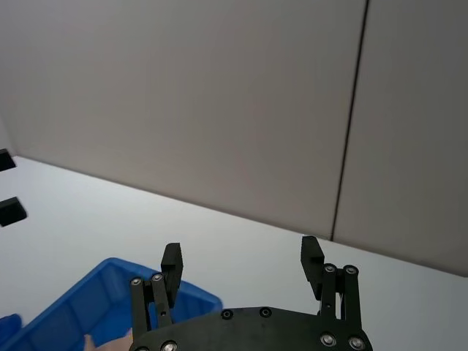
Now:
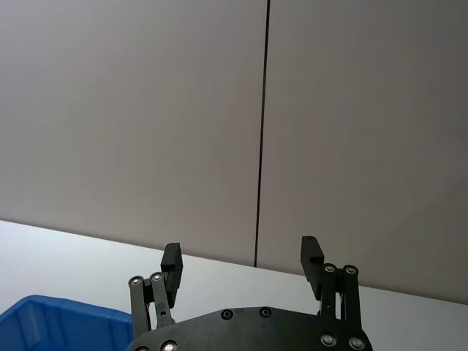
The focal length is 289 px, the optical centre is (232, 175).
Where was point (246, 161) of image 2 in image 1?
[331, 123]
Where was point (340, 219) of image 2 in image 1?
[448, 197]
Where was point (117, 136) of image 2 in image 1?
[185, 95]
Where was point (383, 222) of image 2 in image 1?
out of view
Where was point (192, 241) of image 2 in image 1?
[263, 208]
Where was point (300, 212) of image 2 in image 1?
[395, 186]
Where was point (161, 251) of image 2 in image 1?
[231, 216]
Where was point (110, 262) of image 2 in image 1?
[181, 224]
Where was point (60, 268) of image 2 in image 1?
[136, 226]
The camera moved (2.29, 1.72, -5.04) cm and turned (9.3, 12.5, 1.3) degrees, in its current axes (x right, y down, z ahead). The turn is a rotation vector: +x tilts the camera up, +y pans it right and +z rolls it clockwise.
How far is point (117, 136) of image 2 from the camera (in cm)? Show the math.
Same point in image 1: (185, 95)
Lens distortion: small
With the camera's turn undone = (185, 95) rotated by (-9.3, -12.5, -1.3) degrees = (118, 142)
Disparity in y = 142 − 136 = 6 px, too small to triangulate
Depth by eye ≈ 55.6 cm
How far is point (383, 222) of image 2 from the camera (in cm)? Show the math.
Same point in image 1: out of view, so can't triangulate
Depth by eye ≈ 45.3 cm
